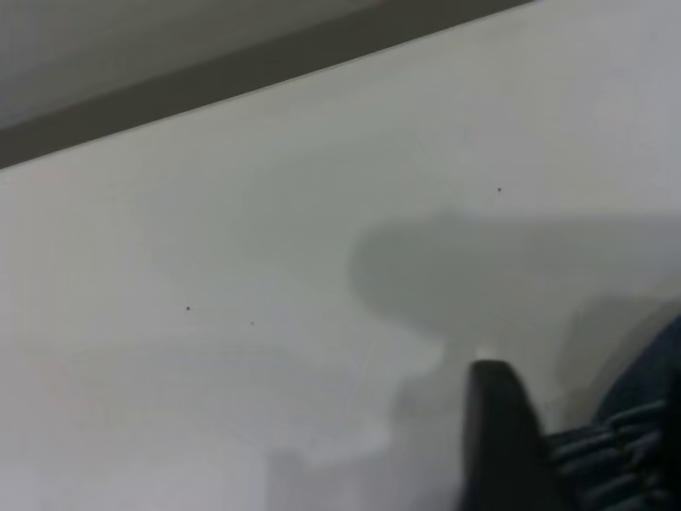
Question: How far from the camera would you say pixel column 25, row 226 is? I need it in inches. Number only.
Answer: 7.8

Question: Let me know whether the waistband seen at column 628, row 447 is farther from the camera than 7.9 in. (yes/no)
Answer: No

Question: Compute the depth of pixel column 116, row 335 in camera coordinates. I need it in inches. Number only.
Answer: 7.4

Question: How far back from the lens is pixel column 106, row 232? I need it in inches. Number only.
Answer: 7.6

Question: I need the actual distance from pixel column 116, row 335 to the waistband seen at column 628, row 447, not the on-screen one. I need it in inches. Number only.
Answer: 5.4

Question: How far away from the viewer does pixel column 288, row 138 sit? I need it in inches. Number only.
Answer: 7.3

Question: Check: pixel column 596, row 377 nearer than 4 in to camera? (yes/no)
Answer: No

